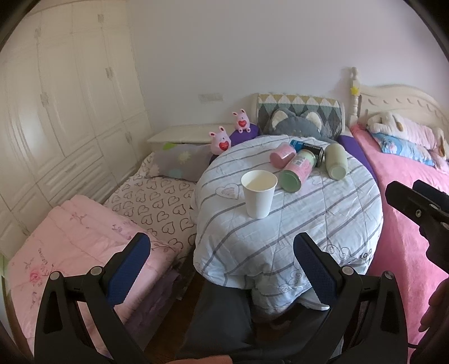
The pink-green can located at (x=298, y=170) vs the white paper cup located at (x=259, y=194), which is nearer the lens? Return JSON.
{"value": "white paper cup"}
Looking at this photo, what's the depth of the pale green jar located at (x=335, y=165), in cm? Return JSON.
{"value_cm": 40.0}
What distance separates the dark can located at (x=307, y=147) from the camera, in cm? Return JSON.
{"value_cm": 48.1}
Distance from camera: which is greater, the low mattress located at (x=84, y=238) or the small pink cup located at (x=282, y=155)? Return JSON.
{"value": "low mattress"}
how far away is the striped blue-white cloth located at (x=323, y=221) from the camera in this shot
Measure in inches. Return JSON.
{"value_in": 12.8}
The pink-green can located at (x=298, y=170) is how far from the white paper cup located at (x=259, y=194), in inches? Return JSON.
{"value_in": 5.9}
